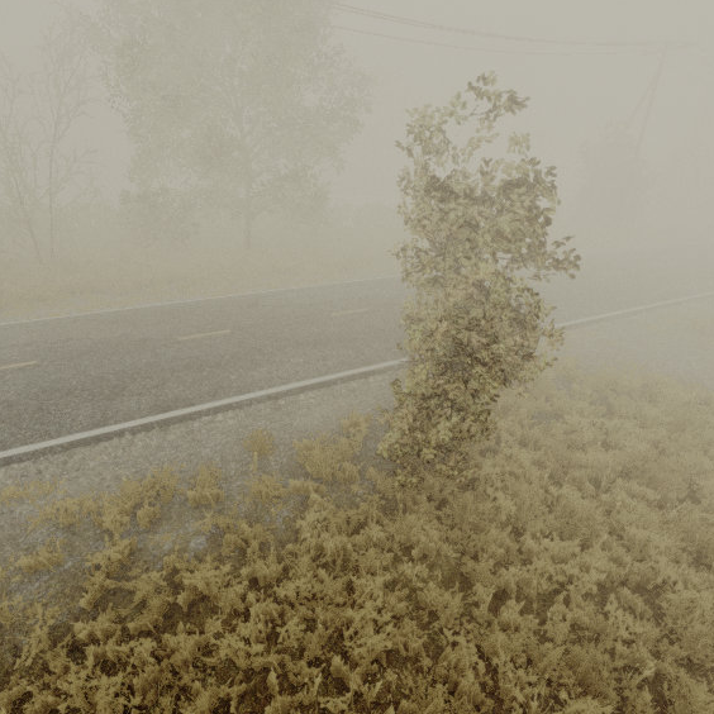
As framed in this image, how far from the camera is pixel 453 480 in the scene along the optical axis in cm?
697

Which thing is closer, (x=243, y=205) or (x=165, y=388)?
(x=165, y=388)

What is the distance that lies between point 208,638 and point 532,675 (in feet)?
13.4

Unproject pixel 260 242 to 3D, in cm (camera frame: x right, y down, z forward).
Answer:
(-549, -640, 2280)

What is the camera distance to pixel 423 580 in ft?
19.6

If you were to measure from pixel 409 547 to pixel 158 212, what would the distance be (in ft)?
67.3

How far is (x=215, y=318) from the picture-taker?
13292 millimetres

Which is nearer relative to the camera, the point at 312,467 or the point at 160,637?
the point at 160,637

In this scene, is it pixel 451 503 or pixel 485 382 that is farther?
pixel 451 503

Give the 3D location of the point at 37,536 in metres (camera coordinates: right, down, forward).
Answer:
(-4.94, 2.77, 5.99)

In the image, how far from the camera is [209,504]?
6.75m

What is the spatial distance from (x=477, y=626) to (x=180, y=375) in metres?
8.30

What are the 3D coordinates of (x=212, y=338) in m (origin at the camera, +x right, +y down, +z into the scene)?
(-4.32, -0.53, 11.87)

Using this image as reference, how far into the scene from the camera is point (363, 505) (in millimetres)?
6390

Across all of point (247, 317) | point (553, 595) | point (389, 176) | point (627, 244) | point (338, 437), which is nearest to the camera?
point (553, 595)

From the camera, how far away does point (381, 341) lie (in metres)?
12.5

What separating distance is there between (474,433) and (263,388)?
5447mm

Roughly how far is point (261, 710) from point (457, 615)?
257 centimetres

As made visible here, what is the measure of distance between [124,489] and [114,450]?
119cm

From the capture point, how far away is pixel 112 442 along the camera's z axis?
7.94 m

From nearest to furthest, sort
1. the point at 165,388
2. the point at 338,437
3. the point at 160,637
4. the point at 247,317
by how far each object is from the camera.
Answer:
the point at 160,637, the point at 338,437, the point at 165,388, the point at 247,317

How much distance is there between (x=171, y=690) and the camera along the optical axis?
4.53 metres
